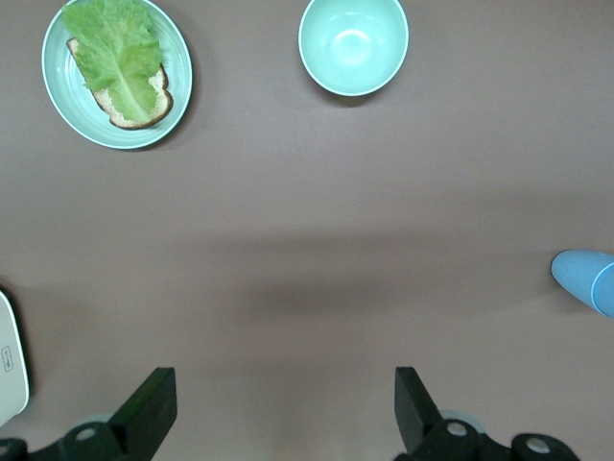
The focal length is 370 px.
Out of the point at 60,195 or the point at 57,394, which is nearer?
the point at 60,195

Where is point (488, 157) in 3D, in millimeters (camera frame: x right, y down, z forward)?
(256, -110, 530)

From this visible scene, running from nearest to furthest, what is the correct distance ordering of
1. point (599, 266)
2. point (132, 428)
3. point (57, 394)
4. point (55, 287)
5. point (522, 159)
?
point (132, 428) → point (599, 266) → point (522, 159) → point (55, 287) → point (57, 394)

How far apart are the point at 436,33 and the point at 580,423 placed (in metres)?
0.663

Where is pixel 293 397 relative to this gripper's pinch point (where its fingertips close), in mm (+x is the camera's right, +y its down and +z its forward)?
(-18, 206, 449)

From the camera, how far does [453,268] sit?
1.853 ft

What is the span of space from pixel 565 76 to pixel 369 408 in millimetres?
577

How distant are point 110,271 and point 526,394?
69.7cm

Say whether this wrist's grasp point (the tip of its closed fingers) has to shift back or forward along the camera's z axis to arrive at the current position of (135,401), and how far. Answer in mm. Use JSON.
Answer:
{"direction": "back", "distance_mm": 43}

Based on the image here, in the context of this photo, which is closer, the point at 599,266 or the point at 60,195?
the point at 599,266

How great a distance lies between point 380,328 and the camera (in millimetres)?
586

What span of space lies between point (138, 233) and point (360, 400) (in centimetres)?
44.3

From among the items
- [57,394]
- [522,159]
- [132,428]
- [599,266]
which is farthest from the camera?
[57,394]

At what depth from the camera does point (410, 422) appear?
4.96 inches

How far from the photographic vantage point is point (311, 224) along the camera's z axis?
1.813ft

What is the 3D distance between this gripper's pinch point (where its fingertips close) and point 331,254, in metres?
0.401

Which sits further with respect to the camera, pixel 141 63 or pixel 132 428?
pixel 141 63

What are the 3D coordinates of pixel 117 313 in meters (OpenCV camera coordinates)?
(-0.305, 0.125, 0.585)

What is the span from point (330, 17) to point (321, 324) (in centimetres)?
43.5

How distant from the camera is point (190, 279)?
1.878 feet

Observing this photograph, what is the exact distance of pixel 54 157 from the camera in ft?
1.759

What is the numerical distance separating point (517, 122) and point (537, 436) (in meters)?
0.526

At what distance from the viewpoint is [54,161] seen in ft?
1.764

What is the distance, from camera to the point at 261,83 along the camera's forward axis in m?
0.513

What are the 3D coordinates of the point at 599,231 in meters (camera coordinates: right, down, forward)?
(0.433, -0.004, 0.552)

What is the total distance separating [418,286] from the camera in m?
0.571

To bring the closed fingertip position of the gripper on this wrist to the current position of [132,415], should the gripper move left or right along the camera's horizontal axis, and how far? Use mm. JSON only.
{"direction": "left", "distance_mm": 45}
